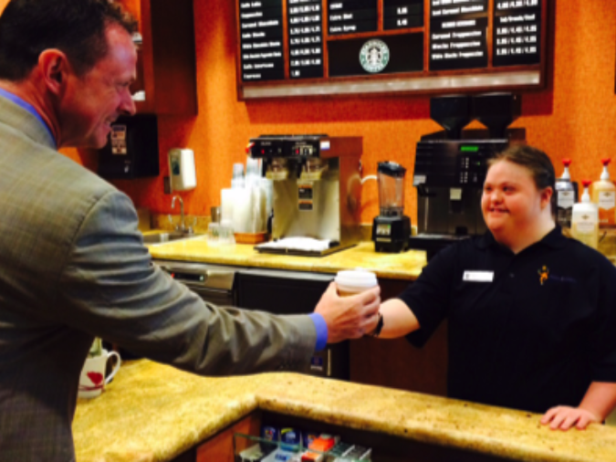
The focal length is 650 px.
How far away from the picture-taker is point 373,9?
3814 millimetres

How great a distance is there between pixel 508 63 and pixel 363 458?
2.67 metres

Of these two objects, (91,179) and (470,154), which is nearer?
(91,179)

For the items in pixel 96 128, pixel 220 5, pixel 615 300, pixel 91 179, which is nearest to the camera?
pixel 91 179

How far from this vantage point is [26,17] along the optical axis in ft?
3.57

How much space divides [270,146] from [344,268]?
853 millimetres

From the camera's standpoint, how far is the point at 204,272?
352 cm

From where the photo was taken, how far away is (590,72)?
3357 millimetres

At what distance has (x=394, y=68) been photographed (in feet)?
12.5

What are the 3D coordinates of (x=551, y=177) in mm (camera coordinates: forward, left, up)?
(2048, -779, 171)

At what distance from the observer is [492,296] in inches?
78.8

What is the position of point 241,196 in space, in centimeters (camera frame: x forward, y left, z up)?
(397, 40, 21)

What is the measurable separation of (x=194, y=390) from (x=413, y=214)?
2502 millimetres

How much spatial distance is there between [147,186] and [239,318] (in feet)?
12.6

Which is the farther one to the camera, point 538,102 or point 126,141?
point 126,141

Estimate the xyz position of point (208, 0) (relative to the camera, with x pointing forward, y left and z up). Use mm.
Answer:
(4471, 670, 1559)

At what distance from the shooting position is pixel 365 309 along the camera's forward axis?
147 cm

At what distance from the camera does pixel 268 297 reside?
3362 millimetres

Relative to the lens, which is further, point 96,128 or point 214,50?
point 214,50

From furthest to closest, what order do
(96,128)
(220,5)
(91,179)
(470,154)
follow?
(220,5) → (470,154) → (96,128) → (91,179)

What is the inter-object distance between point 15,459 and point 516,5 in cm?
325

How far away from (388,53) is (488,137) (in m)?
0.98

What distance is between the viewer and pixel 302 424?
1.60m
